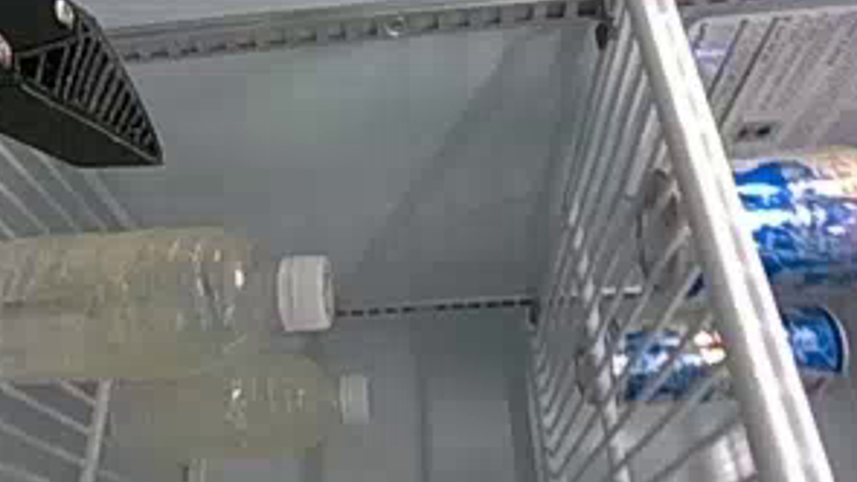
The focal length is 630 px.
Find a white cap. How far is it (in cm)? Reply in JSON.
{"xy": [303, 271], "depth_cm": 25.3}
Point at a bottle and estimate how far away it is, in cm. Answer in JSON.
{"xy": [257, 410], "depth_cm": 36.8}
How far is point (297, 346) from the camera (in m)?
0.569
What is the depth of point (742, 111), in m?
0.341
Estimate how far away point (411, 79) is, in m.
0.316
